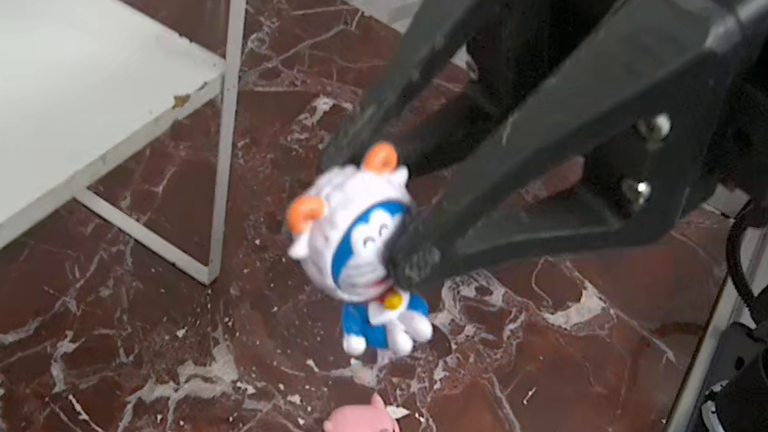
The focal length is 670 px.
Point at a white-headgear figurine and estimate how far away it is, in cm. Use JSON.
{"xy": [345, 219], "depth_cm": 15.3}
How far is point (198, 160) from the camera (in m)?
0.562
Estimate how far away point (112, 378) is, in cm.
41.9
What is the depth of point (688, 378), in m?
0.499
